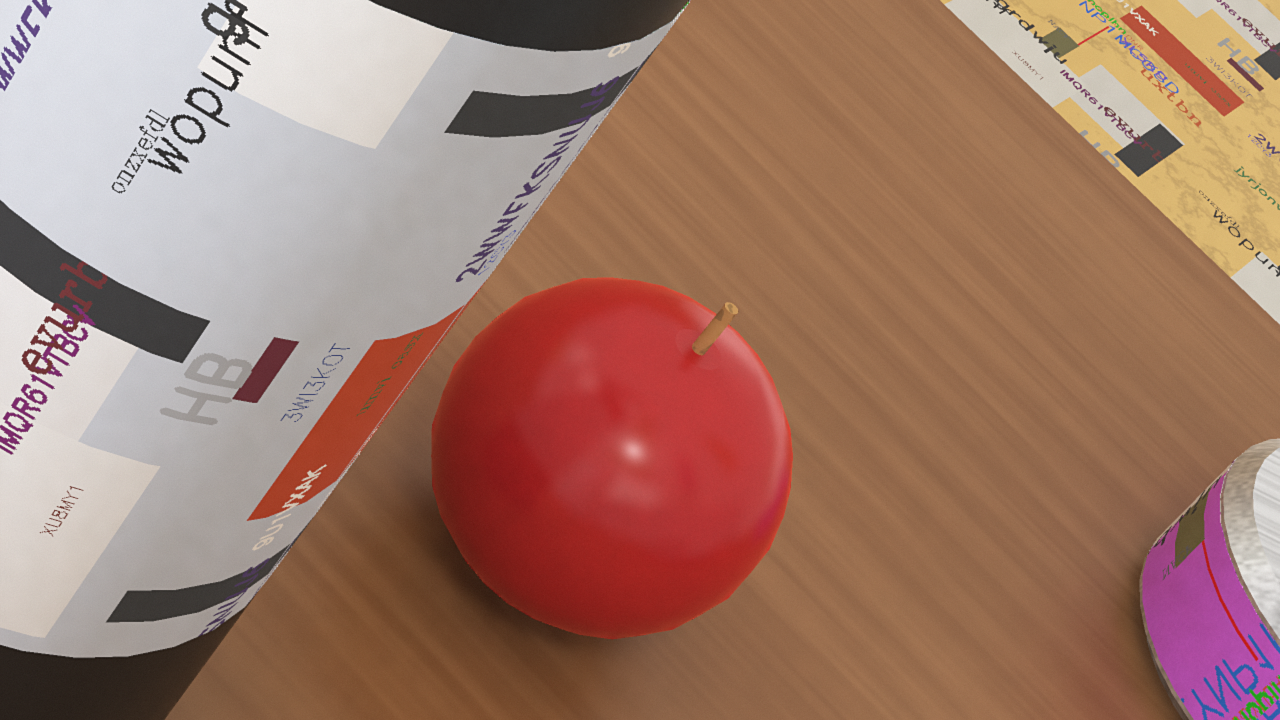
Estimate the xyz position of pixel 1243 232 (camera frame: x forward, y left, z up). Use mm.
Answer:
(2448, -465, 98)

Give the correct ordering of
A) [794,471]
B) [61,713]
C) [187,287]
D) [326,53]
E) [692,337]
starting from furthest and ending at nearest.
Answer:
[794,471], [692,337], [61,713], [187,287], [326,53]

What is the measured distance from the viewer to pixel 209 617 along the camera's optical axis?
42.8 cm

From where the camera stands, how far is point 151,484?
0.394m

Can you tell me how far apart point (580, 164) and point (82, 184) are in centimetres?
27.2

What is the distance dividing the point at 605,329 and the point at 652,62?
0.570ft

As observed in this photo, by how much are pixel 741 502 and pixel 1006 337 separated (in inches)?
7.01

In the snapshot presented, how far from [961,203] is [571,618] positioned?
21.7cm

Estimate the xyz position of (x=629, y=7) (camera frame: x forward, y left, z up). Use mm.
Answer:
(358, 1, 40)

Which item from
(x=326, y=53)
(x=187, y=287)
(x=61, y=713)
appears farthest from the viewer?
(x=61, y=713)

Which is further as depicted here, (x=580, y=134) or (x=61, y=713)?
(x=61, y=713)

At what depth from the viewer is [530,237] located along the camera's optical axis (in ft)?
1.984

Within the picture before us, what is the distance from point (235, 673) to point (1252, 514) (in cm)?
21.6

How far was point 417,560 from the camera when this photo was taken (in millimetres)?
527

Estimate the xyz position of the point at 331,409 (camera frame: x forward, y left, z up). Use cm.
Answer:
(39.7, 3.9, -0.6)

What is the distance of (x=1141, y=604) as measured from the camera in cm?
62.3

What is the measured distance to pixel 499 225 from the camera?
38.5 centimetres

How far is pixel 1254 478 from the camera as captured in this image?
0.616 meters

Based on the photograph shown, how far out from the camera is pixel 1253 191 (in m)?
2.503

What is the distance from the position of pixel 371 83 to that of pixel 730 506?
168 millimetres

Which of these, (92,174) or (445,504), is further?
(445,504)

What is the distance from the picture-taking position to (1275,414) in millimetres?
709

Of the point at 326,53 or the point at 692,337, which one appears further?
the point at 692,337
